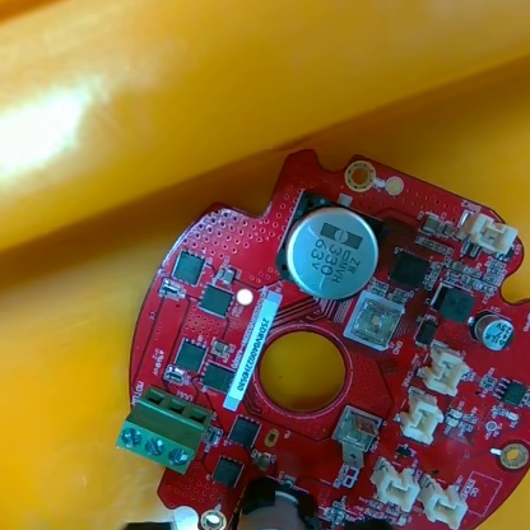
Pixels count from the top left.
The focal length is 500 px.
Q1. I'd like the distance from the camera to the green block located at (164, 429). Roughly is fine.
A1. about 10 centimetres

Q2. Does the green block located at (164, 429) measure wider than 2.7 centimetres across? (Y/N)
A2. N

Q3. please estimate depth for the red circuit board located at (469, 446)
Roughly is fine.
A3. about 11 centimetres

